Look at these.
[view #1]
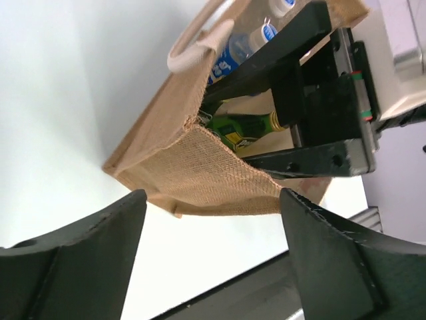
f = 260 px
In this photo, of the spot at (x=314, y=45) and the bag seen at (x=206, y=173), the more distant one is the bag seen at (x=206, y=173).
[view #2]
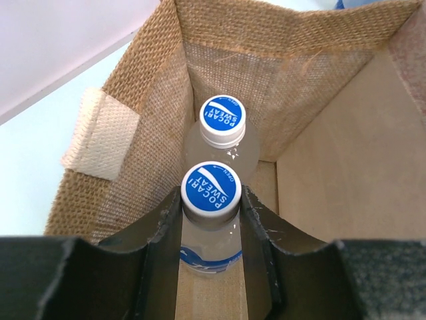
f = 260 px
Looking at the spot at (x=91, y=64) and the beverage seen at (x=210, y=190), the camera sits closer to the beverage seen at (x=210, y=190).
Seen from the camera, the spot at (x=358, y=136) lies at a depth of 0.19 m.
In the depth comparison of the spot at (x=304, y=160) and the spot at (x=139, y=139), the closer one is the spot at (x=139, y=139).
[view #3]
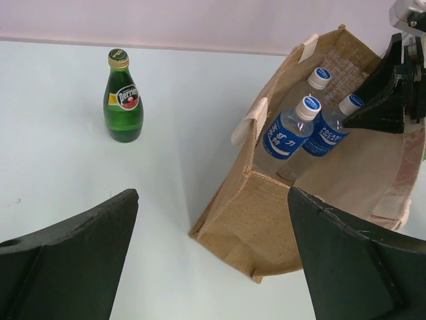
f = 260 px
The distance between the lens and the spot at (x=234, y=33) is 0.69 m.
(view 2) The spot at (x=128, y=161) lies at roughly 0.14 m from the camera.
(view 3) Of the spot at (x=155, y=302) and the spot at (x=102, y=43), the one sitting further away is the spot at (x=102, y=43).
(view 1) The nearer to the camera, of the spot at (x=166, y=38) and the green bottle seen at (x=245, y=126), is the green bottle seen at (x=245, y=126).
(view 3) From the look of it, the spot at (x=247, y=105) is 0.63 m from the camera.
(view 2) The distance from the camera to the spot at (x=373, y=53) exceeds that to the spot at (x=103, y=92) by 0.05 m.
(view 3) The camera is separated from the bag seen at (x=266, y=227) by 0.30 m.
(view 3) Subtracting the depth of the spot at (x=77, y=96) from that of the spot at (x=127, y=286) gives -0.14 m.
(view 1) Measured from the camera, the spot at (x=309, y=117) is 0.20 m away.
